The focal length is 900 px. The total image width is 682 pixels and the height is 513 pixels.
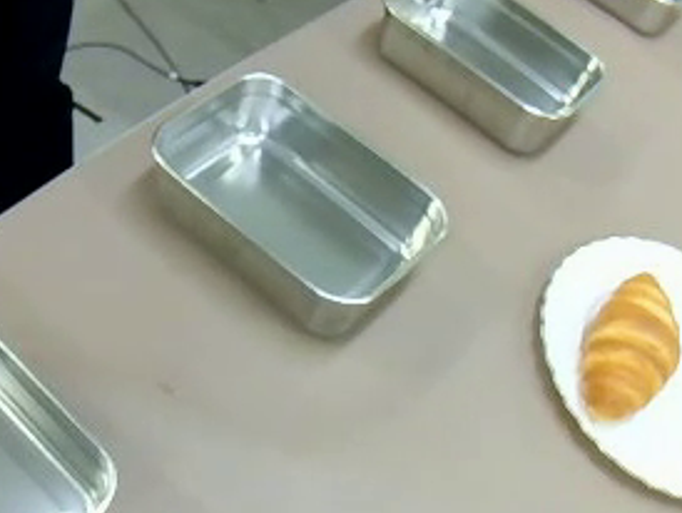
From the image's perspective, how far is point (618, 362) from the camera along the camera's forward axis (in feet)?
1.937

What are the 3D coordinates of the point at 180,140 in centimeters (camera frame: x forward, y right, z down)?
(59.9, -10.6, -7.9)

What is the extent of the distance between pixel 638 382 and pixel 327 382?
0.692ft

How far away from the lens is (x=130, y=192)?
61.3cm

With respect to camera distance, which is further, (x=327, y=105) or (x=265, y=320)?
(x=327, y=105)

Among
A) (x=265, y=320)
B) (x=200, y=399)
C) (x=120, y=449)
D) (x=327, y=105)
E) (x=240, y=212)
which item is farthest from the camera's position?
(x=327, y=105)

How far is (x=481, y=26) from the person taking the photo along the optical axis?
2.660 ft

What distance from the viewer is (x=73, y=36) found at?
2.000 meters

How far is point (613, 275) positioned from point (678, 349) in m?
0.085

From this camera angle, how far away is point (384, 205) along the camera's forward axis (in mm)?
624

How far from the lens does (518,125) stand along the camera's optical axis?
716mm

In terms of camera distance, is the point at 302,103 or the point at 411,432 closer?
the point at 411,432

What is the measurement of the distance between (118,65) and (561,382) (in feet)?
5.250

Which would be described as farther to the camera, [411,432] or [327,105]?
[327,105]

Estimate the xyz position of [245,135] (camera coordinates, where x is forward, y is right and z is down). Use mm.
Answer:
(644, -67, -88)

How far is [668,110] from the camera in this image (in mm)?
857

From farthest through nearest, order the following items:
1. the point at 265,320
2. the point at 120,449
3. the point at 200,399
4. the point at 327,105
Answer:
the point at 327,105 > the point at 265,320 > the point at 200,399 > the point at 120,449

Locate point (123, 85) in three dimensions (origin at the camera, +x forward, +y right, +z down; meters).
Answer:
(1.938, -0.471, -0.386)

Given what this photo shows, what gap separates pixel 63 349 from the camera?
527mm

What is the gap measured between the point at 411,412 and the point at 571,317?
15.3 cm

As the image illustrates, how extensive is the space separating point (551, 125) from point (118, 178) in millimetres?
341

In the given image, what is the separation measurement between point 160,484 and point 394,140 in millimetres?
347

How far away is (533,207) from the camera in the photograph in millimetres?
715
